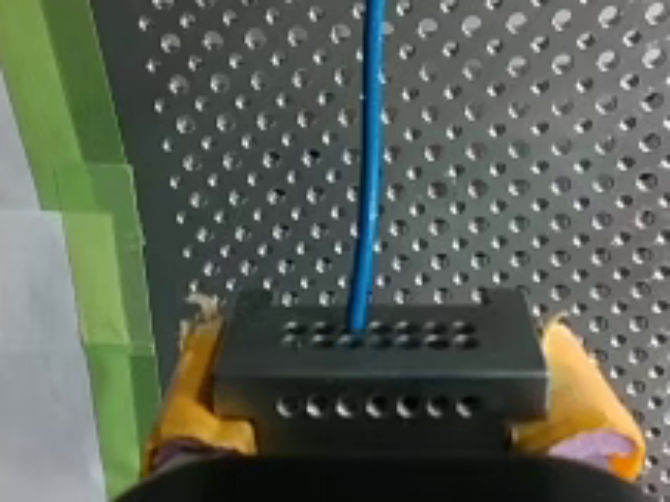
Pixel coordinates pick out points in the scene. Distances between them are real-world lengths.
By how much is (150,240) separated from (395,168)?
134 mm

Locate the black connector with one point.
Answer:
(379, 357)

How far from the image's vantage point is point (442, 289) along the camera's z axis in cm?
48.9

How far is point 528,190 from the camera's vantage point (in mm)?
452

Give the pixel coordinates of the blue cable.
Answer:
(370, 113)

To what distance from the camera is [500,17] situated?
414mm

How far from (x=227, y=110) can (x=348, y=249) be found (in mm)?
94

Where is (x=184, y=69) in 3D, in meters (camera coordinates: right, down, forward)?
(-0.071, -0.086, 0.442)

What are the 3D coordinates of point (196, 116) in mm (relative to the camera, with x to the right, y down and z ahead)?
(-67, -65, 453)

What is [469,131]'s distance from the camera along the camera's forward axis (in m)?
0.441

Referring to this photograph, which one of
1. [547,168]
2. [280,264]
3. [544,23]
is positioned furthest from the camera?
[280,264]

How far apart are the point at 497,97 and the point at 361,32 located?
70 millimetres

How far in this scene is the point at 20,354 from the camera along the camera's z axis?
1.766 ft

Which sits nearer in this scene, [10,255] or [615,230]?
[615,230]

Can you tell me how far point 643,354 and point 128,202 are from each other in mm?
280

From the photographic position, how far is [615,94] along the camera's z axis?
42.5cm

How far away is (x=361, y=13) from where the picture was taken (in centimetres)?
42.4

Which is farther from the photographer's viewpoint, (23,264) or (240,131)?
(23,264)

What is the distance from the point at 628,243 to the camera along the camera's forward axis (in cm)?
45.9
